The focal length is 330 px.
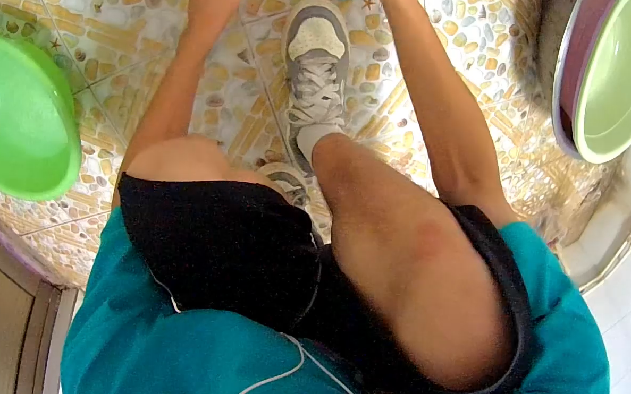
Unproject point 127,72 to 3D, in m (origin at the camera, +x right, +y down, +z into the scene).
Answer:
(-0.319, -0.203, 0.455)

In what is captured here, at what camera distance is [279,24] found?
45.0 cm

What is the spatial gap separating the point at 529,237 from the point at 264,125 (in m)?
0.473

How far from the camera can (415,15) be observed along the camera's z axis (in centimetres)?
29.1

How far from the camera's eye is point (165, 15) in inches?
15.66

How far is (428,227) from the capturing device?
21.3 cm

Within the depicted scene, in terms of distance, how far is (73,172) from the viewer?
1.413 ft

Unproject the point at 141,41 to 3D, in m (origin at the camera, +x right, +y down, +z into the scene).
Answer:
(-0.278, -0.241, 0.420)

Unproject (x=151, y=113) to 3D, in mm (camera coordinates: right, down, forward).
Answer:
(-184, -89, 324)

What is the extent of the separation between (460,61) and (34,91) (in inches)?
30.57

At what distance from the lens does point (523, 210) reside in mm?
951

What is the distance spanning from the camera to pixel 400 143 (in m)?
0.654

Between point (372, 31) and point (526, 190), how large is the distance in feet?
2.505

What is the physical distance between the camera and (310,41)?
0.420m

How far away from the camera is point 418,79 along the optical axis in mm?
320
